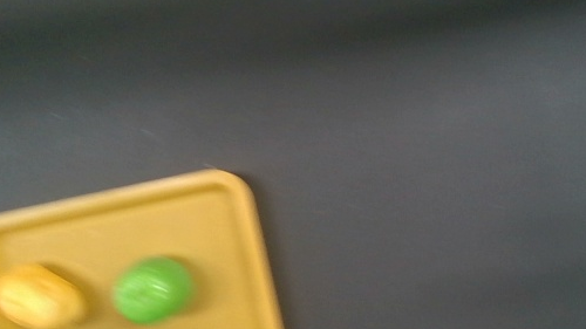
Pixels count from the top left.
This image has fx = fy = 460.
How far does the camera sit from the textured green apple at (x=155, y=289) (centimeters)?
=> 48.8 cm
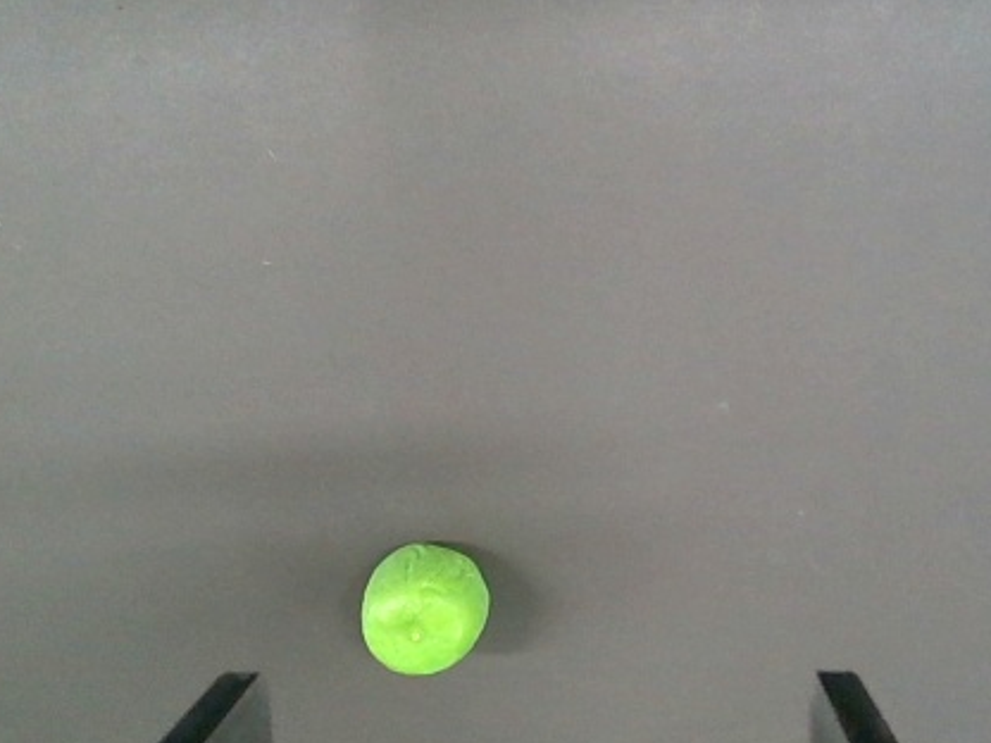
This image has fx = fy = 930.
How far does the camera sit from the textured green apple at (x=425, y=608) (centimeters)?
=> 53.8 cm
